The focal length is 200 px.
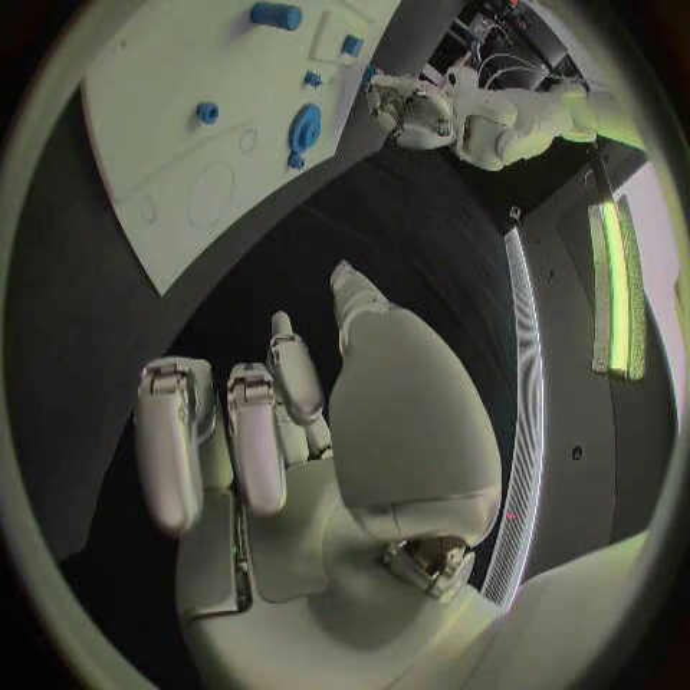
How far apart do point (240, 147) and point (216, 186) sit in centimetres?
4.2

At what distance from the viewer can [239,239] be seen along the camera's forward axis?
26.7cm

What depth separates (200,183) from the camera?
134 mm

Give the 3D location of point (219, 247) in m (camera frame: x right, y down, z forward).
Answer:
(-0.171, -0.110, 0.232)

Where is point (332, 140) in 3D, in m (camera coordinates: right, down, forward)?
(-0.014, -0.322, 0.301)

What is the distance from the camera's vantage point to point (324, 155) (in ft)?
1.049

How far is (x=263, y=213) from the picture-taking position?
28.4 centimetres

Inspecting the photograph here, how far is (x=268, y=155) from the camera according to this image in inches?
7.67

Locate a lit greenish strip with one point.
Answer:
(615, 273)

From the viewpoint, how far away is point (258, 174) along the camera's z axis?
20.3 centimetres

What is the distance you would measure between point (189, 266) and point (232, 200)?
85mm

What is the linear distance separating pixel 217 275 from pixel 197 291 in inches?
1.67

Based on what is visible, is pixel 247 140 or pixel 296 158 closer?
pixel 247 140

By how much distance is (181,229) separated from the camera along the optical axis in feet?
0.476

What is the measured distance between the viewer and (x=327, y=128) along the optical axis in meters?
0.258

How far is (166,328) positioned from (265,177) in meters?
0.214
